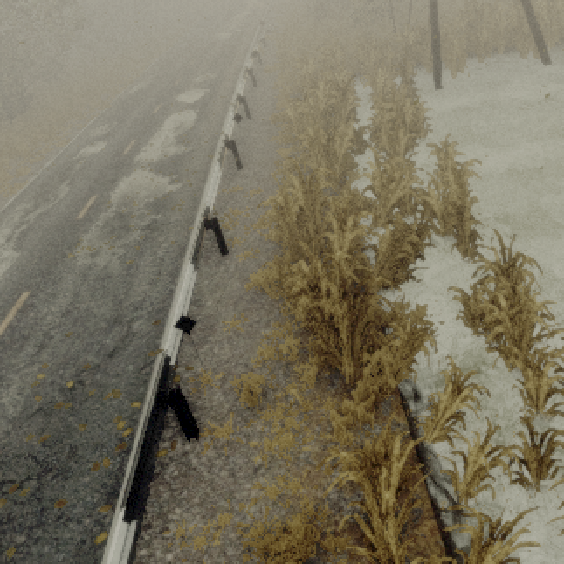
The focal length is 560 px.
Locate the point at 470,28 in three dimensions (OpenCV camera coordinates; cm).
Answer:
(779, -1050, 2174)

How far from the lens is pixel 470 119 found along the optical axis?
1643 centimetres

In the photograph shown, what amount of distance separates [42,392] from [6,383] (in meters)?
0.91

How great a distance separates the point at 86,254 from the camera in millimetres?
13476

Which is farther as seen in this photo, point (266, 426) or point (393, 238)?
point (393, 238)

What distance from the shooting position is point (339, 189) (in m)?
13.9

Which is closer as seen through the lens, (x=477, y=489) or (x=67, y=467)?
(x=477, y=489)

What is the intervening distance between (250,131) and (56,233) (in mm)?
7646

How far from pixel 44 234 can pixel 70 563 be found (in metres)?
10.3

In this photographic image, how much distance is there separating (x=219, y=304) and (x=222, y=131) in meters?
10.6

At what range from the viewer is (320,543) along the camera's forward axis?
6.34m

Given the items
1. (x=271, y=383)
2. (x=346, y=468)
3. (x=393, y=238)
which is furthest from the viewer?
(x=393, y=238)

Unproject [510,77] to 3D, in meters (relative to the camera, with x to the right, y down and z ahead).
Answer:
(7.93, -7.13, 18.41)

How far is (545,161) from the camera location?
13.2 meters

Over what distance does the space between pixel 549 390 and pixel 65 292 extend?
9438mm

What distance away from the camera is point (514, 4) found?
20.7 metres

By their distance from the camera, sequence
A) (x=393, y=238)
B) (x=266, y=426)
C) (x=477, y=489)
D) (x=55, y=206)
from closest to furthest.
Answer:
(x=477, y=489)
(x=266, y=426)
(x=393, y=238)
(x=55, y=206)

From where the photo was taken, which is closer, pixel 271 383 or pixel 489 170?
pixel 271 383

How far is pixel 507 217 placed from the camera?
1174cm

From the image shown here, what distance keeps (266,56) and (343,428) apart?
2727cm

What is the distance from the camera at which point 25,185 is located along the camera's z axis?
65.3 feet

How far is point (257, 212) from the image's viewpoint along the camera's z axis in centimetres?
1372
